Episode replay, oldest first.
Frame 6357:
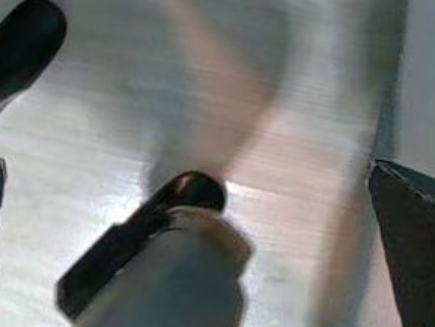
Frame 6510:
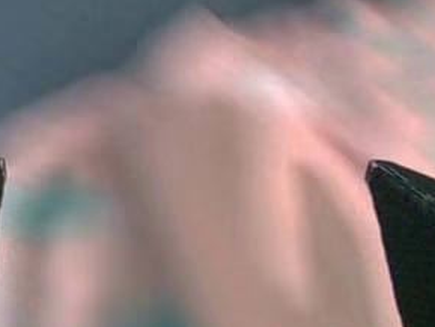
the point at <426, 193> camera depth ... 0.103 meters.
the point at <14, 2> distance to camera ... 0.217 meters.
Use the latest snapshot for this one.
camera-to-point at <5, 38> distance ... 0.226 meters.
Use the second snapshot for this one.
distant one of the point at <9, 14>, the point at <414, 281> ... The point at <9, 14>.
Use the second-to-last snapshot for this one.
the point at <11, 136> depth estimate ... 0.651 meters.
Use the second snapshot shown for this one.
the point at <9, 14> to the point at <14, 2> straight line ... 0.005 meters.
